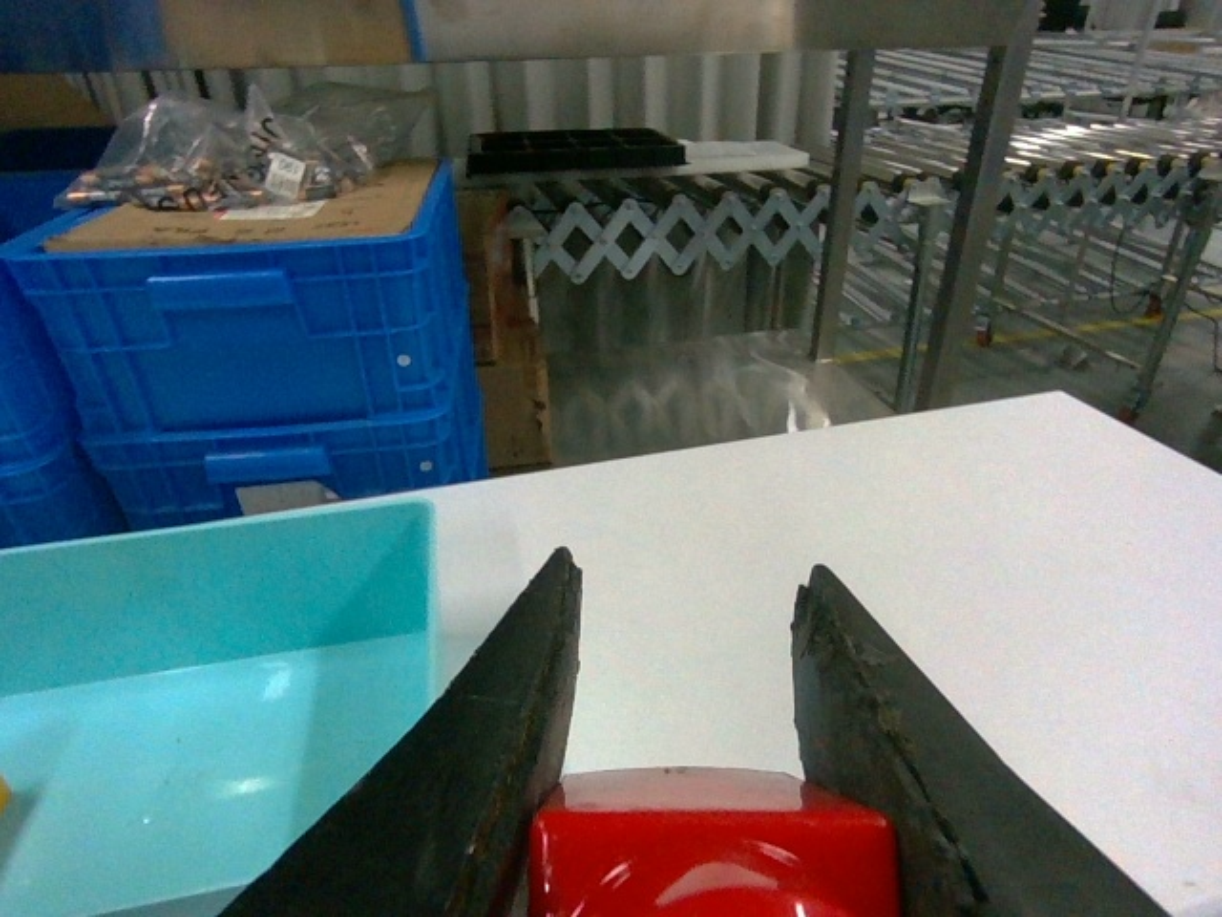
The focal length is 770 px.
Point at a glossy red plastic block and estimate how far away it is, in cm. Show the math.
Location: (709, 858)
Endpoints: (529, 842), (896, 842)
Size in the image = 896 - 529 = 367 px
Real size: about 3.2 cm
Depth = focal length * real size / size in the image = 770 * 3.2 / 367 = 6.7 cm
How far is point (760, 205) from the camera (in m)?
1.621
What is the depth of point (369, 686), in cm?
46.1
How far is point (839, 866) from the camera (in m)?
0.065
